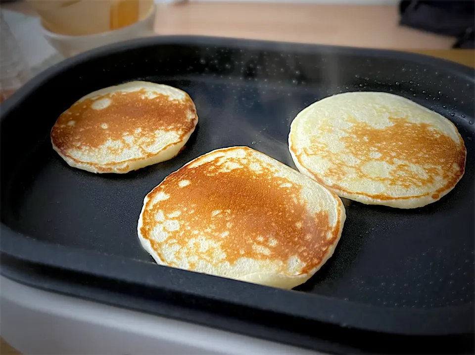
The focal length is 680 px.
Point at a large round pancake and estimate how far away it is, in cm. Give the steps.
Location: (241, 219)
Opposite edges: (142, 210), (342, 227)
Size in the image = √((342 - 142)² + (227 - 210)²) = 201 px
True size ≈ 11.0 cm
Depth = focal length × true size / size in the image = 680 × 11.0 / 201 = 37.2 cm
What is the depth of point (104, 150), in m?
0.423
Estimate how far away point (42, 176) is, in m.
0.417
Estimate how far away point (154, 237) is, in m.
0.370
